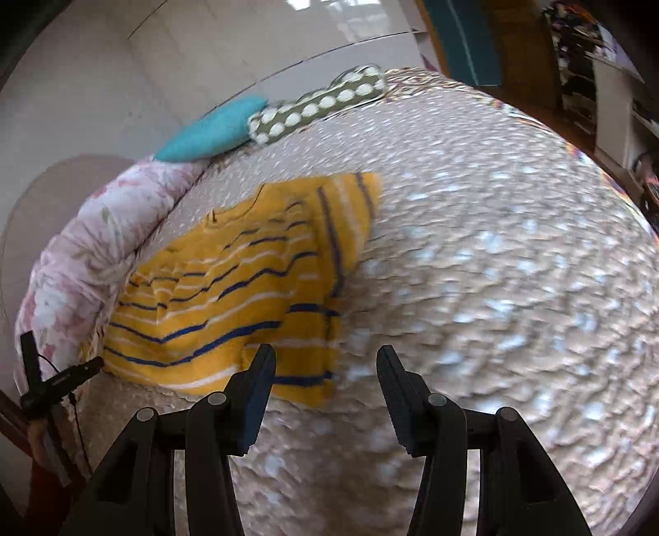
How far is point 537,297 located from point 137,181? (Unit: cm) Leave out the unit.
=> 91.3
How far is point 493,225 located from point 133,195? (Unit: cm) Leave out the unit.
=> 83.7
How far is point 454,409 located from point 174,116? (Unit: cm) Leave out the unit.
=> 273.2
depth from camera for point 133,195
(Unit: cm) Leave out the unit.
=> 56.0
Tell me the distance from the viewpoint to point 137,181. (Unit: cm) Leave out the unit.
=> 57.8
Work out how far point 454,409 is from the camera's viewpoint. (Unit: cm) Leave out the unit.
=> 6.6
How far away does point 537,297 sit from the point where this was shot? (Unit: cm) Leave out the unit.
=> 11.6
